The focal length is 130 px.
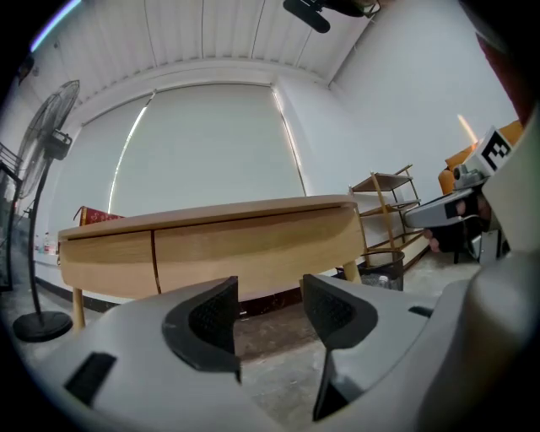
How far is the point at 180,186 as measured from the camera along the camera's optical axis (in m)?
0.865

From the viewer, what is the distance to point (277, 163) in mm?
1123

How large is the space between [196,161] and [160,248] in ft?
3.374

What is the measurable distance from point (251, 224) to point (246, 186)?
33.15 inches

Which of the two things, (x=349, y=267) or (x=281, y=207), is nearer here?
(x=281, y=207)

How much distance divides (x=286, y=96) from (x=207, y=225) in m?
1.755

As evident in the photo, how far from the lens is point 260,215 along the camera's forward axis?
20.7 centimetres

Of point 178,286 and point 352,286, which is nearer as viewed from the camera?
point 352,286

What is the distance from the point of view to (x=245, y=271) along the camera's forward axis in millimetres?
191

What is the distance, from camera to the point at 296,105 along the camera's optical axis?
114.1cm

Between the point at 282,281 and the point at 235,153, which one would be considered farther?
the point at 235,153

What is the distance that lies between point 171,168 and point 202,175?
298 millimetres

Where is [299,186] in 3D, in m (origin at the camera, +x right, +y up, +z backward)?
(0.260, 0.248, -1.120)

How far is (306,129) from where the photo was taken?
1.048 metres

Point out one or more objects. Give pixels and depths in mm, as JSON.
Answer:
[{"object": "wooden shelf", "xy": [384, 211], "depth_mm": 671}]

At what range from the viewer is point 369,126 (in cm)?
126.7

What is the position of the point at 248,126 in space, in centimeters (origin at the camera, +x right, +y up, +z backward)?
(-23.3, 90.3, -115.8)

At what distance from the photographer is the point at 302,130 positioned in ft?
3.407
